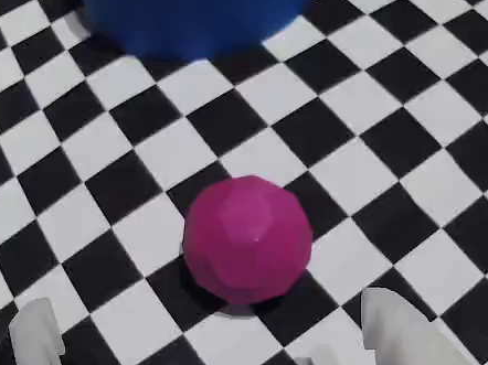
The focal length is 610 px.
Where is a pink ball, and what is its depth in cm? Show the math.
Position in the image: (247, 238)
Opposite edges: (226, 178), (267, 300)
Apparent size = √((267 - 226)² + (300 - 178)²) = 129 px
Actual size ≈ 3.3 cm
Depth = focal length · actual size / apparent size = 610 · 3.3 / 129 = 15.6 cm
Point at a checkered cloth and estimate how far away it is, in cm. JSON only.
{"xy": [444, 141], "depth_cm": 19.5}
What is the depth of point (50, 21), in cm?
21.8
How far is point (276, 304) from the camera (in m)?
0.169
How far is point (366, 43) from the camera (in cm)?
21.3
